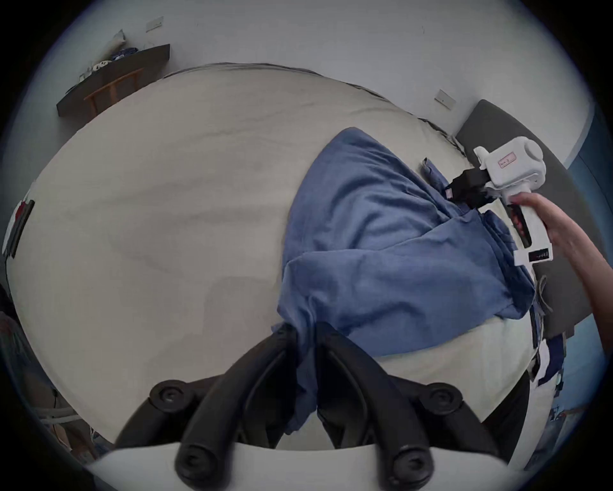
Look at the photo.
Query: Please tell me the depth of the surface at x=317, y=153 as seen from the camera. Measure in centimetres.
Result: Approximately 23.9 centimetres
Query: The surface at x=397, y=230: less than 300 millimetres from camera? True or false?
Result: True
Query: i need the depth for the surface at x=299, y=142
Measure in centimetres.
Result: Approximately 24.5 centimetres
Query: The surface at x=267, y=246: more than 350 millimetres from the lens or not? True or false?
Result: False
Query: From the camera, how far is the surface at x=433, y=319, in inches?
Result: Approximately 5.7 inches
